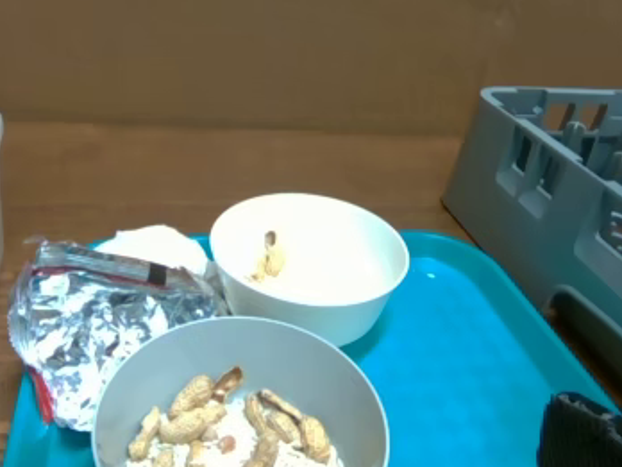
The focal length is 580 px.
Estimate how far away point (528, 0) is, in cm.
59.0
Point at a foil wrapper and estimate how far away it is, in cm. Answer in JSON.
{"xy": [95, 303], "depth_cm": 29.0}
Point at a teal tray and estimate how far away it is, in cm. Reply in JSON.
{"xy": [465, 360], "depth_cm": 34.4}
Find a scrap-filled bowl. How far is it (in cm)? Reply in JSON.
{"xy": [294, 365], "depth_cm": 28.4}
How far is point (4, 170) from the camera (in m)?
0.498
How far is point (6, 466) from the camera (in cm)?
24.5
